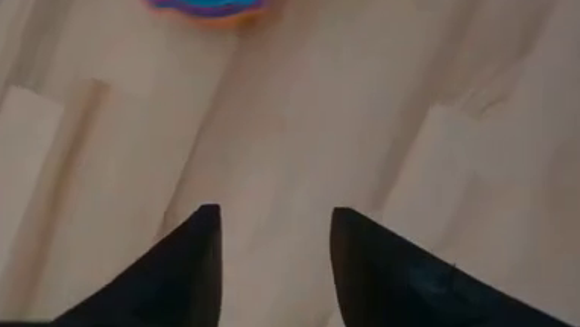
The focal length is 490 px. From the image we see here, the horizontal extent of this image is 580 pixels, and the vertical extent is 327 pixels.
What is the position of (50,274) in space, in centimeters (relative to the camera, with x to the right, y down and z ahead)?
(-17.3, 8.1, 34.2)

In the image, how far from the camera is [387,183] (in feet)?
1.155

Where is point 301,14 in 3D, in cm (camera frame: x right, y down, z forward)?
(0.7, -10.1, 33.2)

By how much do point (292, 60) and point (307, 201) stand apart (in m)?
0.098

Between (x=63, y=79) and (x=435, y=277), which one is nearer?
(x=435, y=277)

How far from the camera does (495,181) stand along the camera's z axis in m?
0.358

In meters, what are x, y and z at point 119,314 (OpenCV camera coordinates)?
(-0.021, 0.019, 0.059)

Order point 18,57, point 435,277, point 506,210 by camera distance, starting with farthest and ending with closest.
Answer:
point 506,210 → point 18,57 → point 435,277

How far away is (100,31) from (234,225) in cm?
16.3

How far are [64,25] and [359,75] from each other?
0.205 meters

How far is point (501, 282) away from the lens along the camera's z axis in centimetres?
36.8

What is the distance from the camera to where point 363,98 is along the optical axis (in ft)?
1.124

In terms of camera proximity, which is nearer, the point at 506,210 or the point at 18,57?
the point at 18,57

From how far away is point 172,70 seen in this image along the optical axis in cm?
33.0

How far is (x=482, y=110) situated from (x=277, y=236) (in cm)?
16.6

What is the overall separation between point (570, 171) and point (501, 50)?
9.7cm

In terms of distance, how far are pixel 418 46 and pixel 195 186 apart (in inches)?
7.10

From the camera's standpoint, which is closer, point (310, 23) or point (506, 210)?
point (310, 23)

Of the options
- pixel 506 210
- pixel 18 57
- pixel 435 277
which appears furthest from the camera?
pixel 506 210

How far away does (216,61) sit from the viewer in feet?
1.087

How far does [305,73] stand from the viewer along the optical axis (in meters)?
0.337

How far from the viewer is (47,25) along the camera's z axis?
319mm

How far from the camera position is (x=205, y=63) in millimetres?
331
